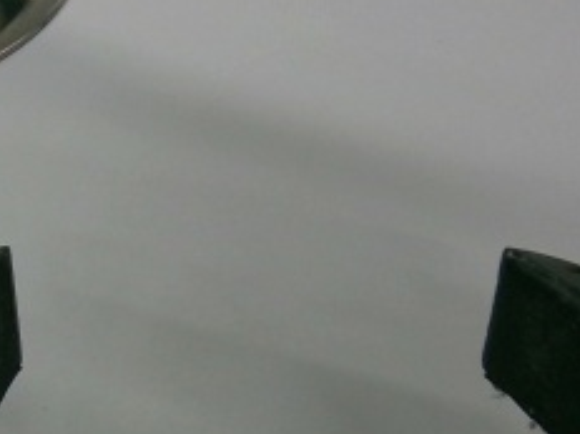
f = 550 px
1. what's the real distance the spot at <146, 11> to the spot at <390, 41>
0.085 m
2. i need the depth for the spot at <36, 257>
0.131 m
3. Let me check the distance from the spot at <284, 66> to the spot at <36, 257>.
0.100 m
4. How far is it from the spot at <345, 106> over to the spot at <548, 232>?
0.067 m
